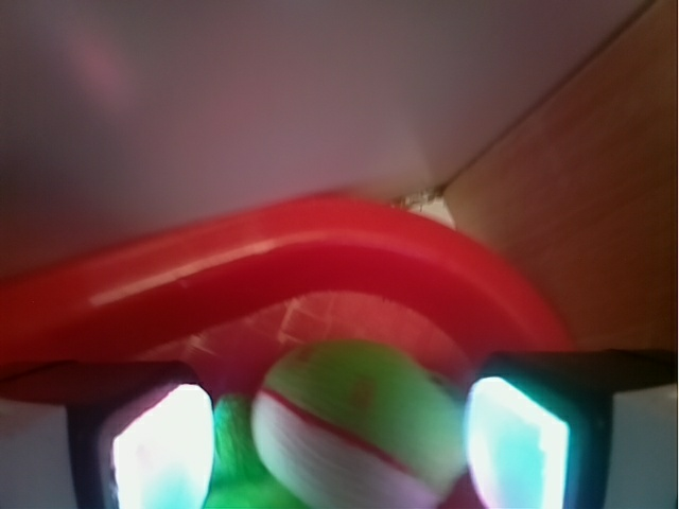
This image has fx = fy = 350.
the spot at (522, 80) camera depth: 7.1 centimetres
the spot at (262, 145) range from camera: 6.7 centimetres
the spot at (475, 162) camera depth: 10.1 centimetres
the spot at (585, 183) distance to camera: 7.5 centimetres
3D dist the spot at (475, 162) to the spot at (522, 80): 3.1 centimetres
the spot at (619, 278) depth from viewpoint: 7.3 centimetres
